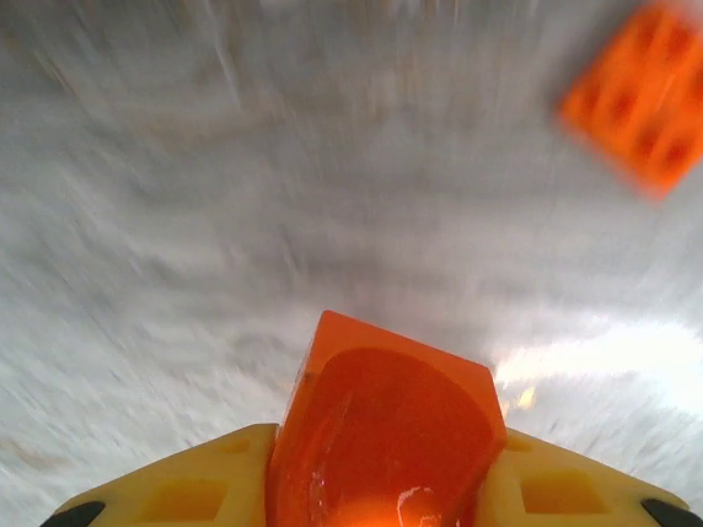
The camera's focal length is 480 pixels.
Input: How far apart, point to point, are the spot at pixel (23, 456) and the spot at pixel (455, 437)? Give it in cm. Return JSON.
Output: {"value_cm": 15.2}
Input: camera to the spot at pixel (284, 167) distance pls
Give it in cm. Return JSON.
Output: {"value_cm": 12.6}
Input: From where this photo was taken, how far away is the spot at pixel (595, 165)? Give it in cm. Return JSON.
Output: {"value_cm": 11.6}
